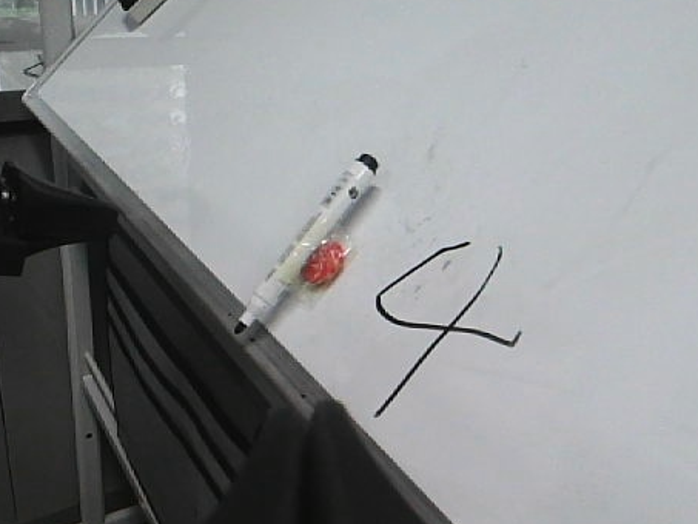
Point (26, 248) is at a depth of 438 mm.
Relative to the camera, point (74, 80) sits at a depth of 847 mm.
The distance separating point (26, 248) and point (358, 259) is roughly 196 mm.
distance from point (486, 0) to point (74, 80) is roughly 535 mm
